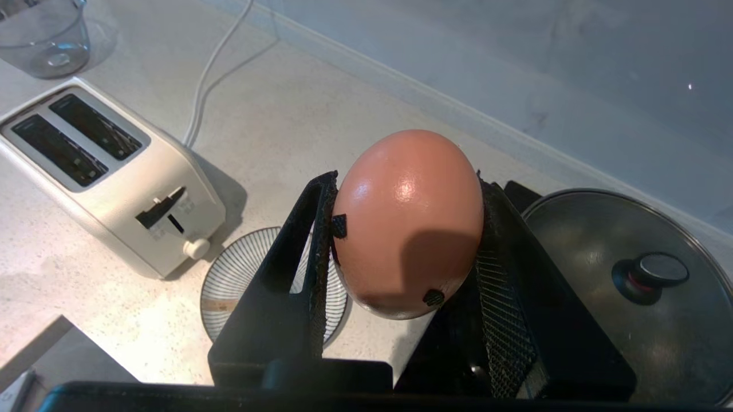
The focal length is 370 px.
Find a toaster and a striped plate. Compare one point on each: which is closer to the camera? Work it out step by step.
Toaster: pixel (109, 172), depth ≈ 37.9 cm
Striped plate: pixel (229, 286), depth ≈ 47.6 cm
Compare the depths: 37.9 < 47.6
Closer: toaster
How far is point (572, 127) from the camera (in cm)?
55.5
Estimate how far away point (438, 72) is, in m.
0.621
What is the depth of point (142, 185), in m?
0.374
